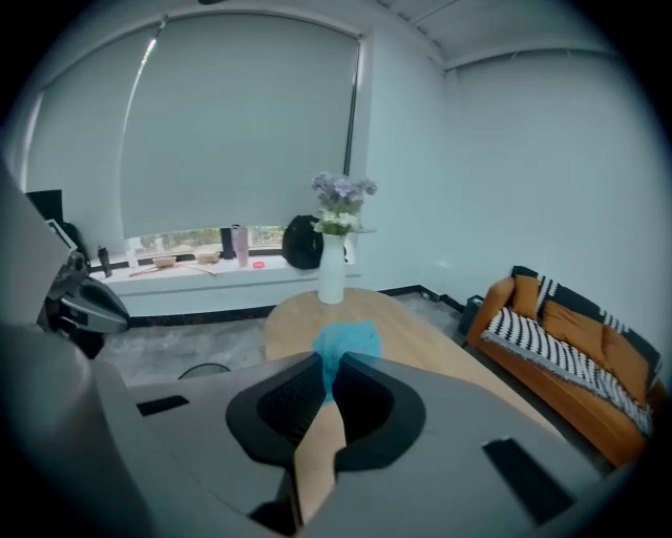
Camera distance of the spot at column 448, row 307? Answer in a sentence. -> From the viewpoint of this photo, the spot at column 448, row 307 is 57.4 in away.
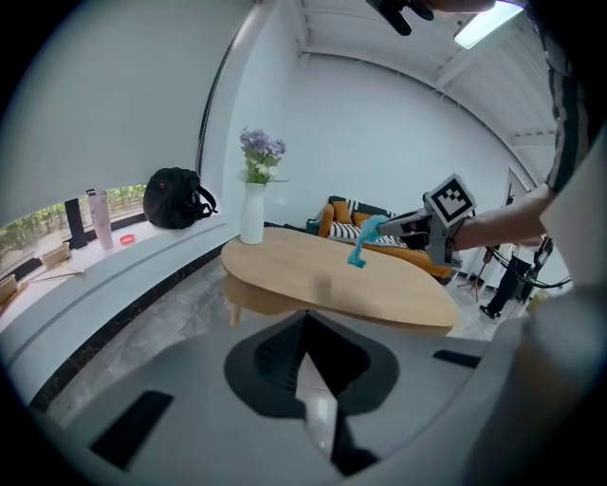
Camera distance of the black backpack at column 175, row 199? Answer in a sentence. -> From the viewpoint of this photo, the black backpack at column 175, row 199 is 23.1 in away.
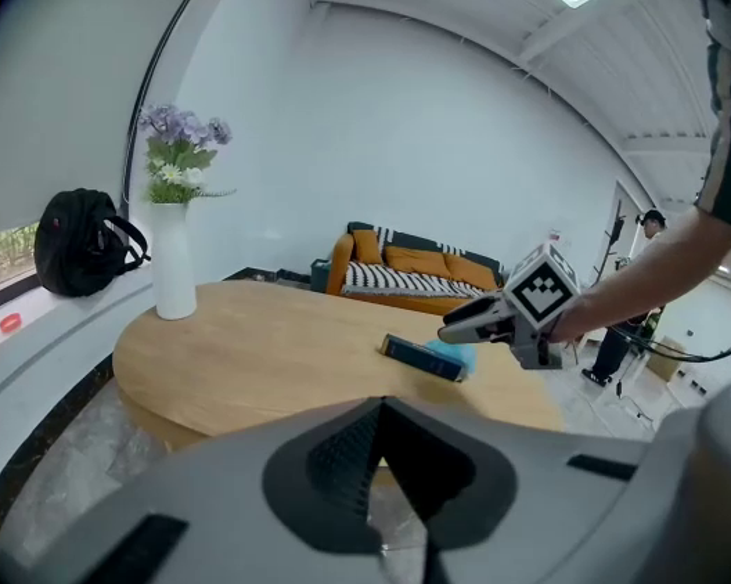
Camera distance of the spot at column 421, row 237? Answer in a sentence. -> From the viewpoint of this photo, the spot at column 421, row 237 is 71.5 in away.
